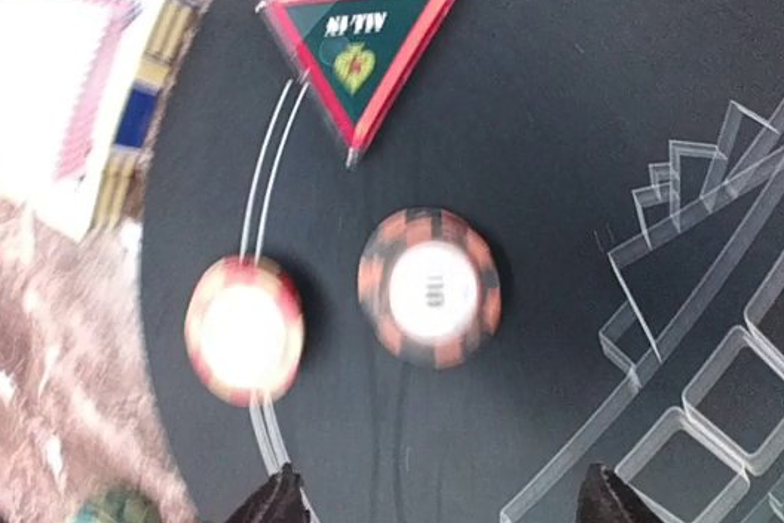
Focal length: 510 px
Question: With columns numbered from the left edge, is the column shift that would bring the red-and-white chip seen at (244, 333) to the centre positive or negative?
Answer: positive

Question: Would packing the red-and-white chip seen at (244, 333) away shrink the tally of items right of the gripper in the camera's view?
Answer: no

